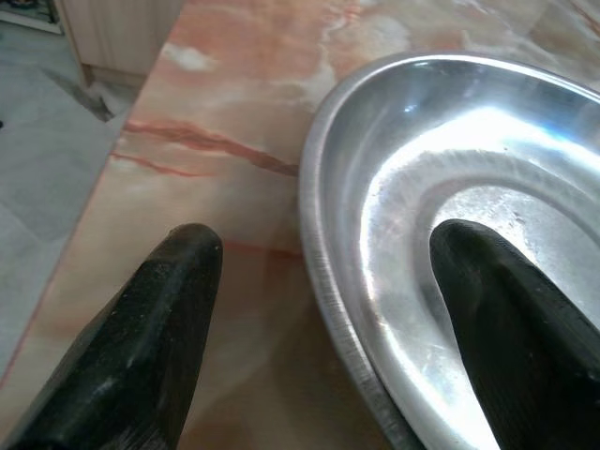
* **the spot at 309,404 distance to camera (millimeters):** 102
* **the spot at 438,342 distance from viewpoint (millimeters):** 116
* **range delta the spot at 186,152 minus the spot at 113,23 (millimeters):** -788
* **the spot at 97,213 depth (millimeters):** 120
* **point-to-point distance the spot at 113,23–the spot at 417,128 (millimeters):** 1035
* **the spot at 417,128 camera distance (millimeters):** 159
